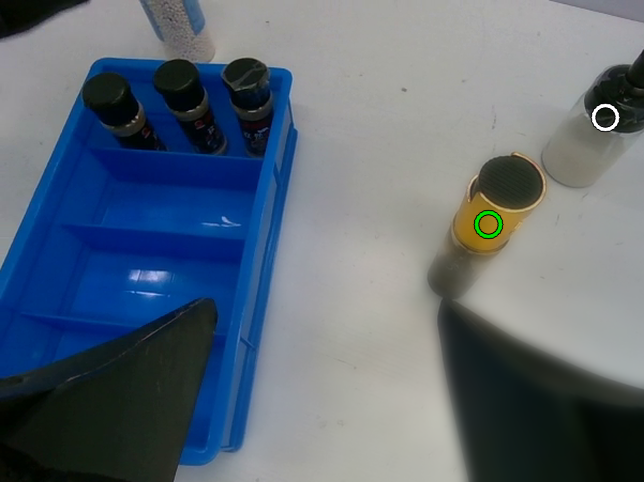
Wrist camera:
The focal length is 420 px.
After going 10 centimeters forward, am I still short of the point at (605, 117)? Yes.
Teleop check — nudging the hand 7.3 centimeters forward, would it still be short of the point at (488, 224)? Yes.
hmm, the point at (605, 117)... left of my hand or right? right
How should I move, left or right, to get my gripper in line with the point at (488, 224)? right
